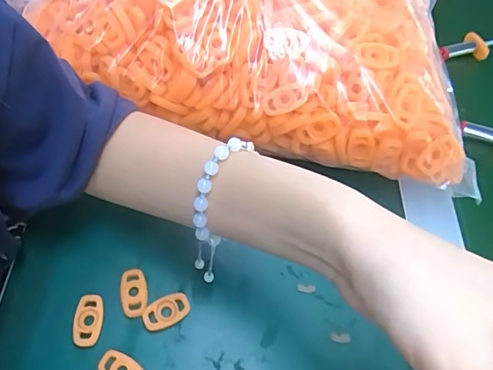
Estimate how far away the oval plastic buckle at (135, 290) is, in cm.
31.7
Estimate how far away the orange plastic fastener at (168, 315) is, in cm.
31.1
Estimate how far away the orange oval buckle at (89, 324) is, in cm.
30.7
